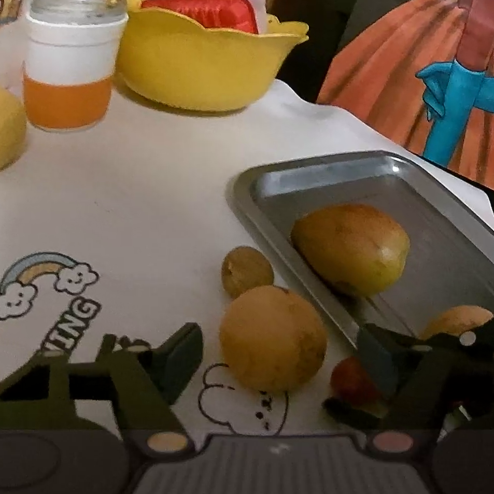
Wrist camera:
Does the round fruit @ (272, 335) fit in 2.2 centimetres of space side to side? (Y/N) N
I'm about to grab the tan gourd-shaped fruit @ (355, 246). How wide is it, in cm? Around 5.8 centimetres
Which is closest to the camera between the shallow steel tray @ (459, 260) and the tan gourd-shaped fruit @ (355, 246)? The tan gourd-shaped fruit
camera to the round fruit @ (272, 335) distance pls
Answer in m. Around 0.146 metres
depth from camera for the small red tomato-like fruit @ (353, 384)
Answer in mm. Around 159 millimetres
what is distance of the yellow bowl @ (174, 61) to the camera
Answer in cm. Around 28.9 centimetres
